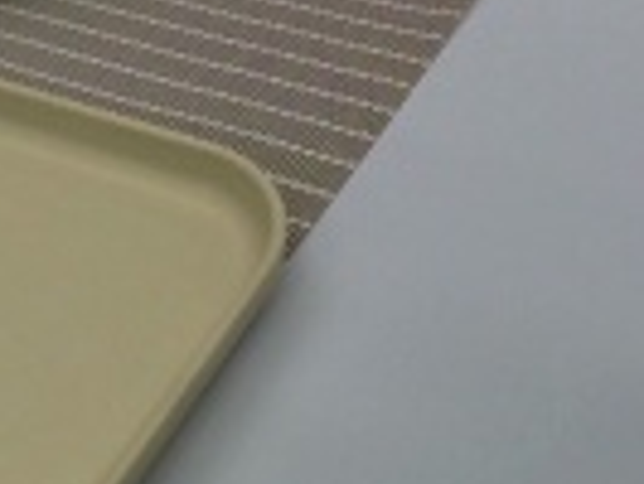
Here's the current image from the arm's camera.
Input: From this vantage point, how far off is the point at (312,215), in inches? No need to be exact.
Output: around 10 inches
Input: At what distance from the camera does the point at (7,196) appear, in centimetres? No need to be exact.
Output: around 26 centimetres
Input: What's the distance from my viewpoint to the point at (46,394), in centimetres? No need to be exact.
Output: around 22 centimetres
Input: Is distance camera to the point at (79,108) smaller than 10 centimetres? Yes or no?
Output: no
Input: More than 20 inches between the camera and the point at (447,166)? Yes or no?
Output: no
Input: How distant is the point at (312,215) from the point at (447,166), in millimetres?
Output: around 39 millimetres
